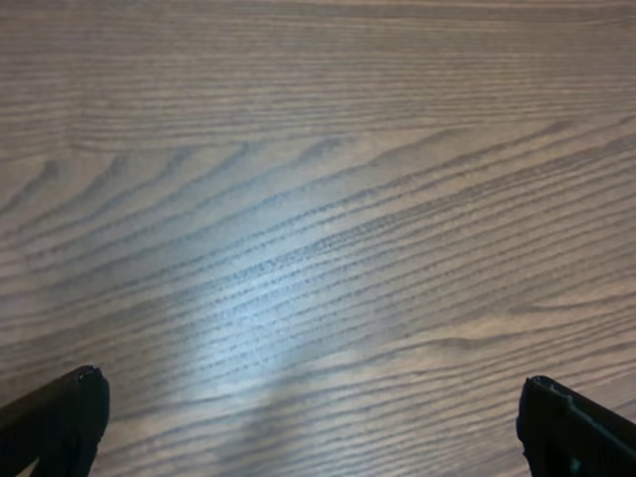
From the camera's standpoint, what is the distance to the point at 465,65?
0.30 meters

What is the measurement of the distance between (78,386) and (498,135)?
0.28 m

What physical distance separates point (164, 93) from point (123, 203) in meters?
0.06

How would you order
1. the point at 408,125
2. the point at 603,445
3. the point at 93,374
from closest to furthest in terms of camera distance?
the point at 603,445, the point at 93,374, the point at 408,125

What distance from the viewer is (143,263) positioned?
20.5 cm

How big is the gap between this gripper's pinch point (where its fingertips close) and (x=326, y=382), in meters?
0.13

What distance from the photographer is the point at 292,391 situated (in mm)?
211

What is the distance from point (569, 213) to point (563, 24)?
16.2 cm

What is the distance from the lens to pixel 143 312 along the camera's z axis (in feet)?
0.65

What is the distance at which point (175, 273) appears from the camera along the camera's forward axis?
0.21 m

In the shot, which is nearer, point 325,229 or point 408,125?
point 325,229

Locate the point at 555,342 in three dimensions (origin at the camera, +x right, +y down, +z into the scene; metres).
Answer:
(0.147, 0.064, 0.265)

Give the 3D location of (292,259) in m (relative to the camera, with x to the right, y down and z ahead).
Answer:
(-0.014, 0.011, 0.227)

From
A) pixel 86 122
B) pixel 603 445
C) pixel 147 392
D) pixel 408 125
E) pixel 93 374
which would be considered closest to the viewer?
pixel 603 445

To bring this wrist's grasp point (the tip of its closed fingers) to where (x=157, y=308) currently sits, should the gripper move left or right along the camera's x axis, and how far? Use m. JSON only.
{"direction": "left", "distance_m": 0.074}

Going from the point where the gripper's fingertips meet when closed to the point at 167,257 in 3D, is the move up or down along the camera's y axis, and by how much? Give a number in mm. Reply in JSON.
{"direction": "up", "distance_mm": 25}

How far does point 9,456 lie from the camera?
66 millimetres

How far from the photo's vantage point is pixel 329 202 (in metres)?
0.24

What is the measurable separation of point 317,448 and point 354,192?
136 mm

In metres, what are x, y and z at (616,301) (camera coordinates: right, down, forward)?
(0.201, 0.042, 0.288)

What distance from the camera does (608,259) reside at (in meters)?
0.29

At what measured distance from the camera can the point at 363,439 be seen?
0.22 m

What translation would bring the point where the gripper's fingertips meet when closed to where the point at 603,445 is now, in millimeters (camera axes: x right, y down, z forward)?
(47, 0, -26)

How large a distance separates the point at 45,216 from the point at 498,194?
25.7cm

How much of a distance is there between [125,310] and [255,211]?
7.9cm

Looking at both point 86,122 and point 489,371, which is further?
point 489,371

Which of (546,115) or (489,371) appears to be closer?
(489,371)
